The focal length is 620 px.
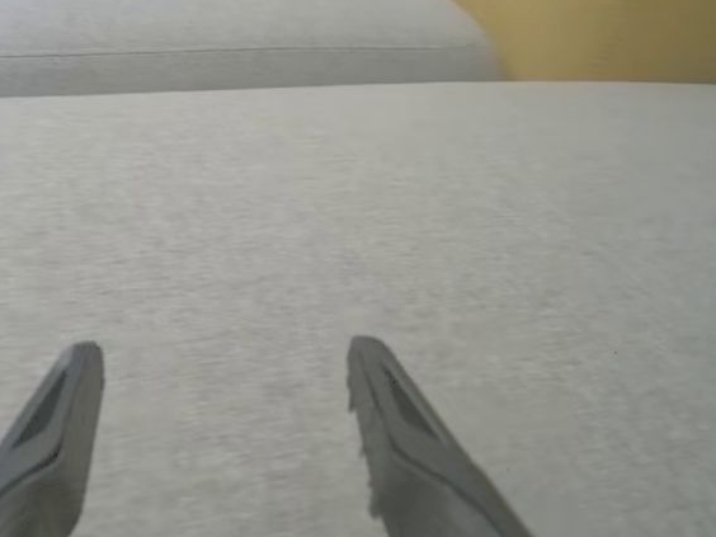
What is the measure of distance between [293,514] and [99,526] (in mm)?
45

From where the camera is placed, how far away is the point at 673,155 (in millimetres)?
340

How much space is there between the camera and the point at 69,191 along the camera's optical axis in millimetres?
225

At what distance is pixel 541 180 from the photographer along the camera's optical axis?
291 mm

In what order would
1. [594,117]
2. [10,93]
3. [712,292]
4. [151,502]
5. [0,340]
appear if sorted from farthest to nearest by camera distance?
[10,93] → [594,117] → [712,292] → [0,340] → [151,502]

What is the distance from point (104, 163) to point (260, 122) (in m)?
0.085

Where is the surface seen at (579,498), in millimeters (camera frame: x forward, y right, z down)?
(164, 54, 57)

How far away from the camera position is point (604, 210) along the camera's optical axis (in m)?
0.278

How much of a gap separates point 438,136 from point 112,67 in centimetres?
28.6

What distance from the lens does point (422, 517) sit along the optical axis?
7.7cm

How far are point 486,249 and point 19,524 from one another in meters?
0.197

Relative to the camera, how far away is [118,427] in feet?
0.484

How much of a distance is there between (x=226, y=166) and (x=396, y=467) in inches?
7.89

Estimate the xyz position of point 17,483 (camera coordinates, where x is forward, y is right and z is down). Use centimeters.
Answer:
(6.7, -4.1, 2.6)

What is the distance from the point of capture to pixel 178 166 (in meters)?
0.253

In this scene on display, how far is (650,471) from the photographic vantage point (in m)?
0.176

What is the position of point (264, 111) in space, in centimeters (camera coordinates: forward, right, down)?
(31.7, -4.8, -8.0)

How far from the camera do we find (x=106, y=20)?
47.1 centimetres

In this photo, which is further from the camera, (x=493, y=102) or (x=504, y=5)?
(x=504, y=5)

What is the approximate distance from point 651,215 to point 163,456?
0.224 metres

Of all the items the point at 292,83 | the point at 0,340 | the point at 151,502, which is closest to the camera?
the point at 151,502

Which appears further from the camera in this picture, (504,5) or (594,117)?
(504,5)

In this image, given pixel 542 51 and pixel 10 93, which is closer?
pixel 10 93
